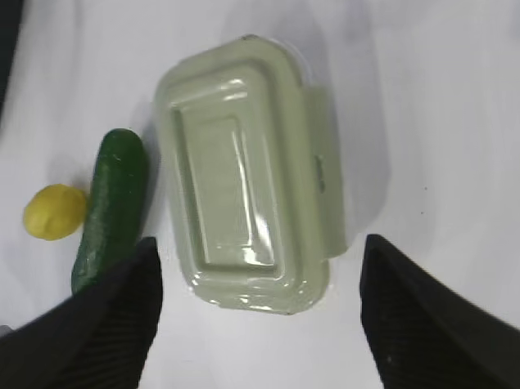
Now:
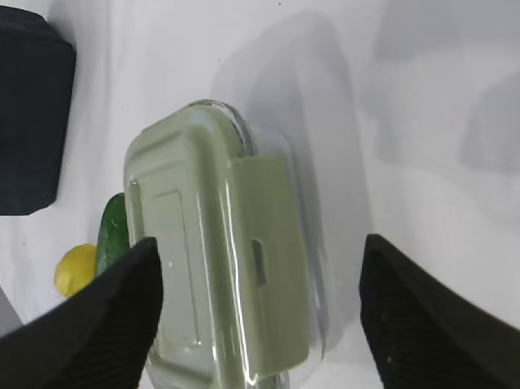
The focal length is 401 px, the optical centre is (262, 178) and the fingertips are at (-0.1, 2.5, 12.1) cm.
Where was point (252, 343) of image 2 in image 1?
[316, 234]
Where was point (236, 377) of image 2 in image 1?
[301, 261]
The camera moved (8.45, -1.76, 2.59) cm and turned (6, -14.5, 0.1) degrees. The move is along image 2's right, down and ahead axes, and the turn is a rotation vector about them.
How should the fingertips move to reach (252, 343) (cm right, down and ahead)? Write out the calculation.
In image 1: (316, 234)
Lens distortion: small
With the camera's turn undone = (316, 234) rotated by (-6, 14.5, -0.1) degrees = (428, 283)
Shift in x = 428 − 252 = 176 px
Pixels from centre = 428 − 262 = 166 px
Depth = (focal length × move right − pixels from centre × move ahead) ÷ shift = (401 × 8.45 − 166 × 2.59) ÷ 176 = (3388.45 − 429.94) ÷ 176 = 2958.51 ÷ 176 = 16.8 cm
Right of the camera = (x − centre x) × depth ÷ focal length = (252 − 262) × 16.8 ÷ 401 = -0.4 cm
Down from the camera = (y − centre y) × depth ÷ focal length = (343 − 178) × 16.8 ÷ 401 = 6.9 cm
From the fingertips = (right, down, depth) − fingertips = (-0.4, 6.9, 16.8) − (-0.1, 2.5, 12.1) = (-0.3, 4.4, 4.7) cm
Between the fingers? no
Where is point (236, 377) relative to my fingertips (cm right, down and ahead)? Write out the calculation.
In image 1: (301, 261)
Lens distortion: small
With the camera's turn undone = (301, 261) rotated by (-6, 14.5, -0.1) degrees = (411, 313)
Shift in x = 411 − 236 = 175 px
Pixels from centre = 411 − 262 = 149 px
Depth = (focal length × move right − pixels from centre × move ahead) ÷ shift = (401 × 8.45 − 149 × 2.59) ÷ 175 = (3388.45 − 385.91) ÷ 175 = 3002.54 ÷ 175 = 17.2 cm
Right of the camera = (x − centre x) × depth ÷ focal length = (236 − 262) × 17.2 ÷ 401 = -1.1 cm
Down from the camera = (y − centre y) × depth ÷ focal length = (377 − 178) × 17.2 ÷ 401 = 8.5 cm
From the fingertips = (right, down, depth) − fingertips = (-1.1, 8.5, 17.2) − (-0.1, 2.5, 12.1) = (-1.0, 6.0, 5.1) cm
Between the fingers? no
